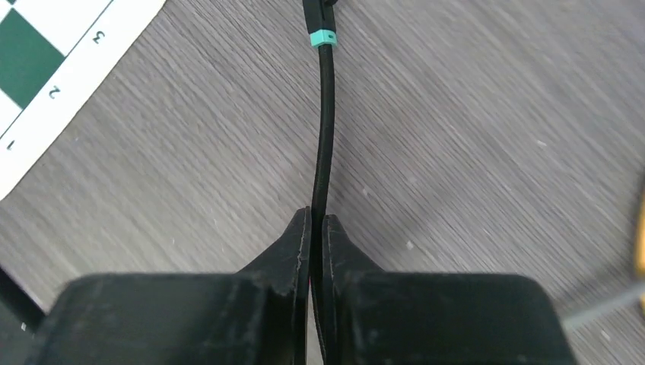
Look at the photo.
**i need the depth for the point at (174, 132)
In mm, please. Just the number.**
166

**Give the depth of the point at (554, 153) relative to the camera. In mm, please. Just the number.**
154

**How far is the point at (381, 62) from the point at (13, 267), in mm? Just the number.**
223

